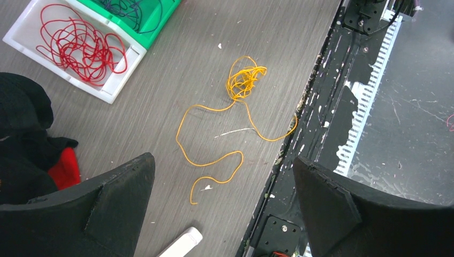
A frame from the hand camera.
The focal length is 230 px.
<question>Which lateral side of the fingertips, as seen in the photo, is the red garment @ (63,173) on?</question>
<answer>left</answer>
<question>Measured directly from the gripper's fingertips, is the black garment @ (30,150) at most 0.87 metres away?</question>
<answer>yes</answer>
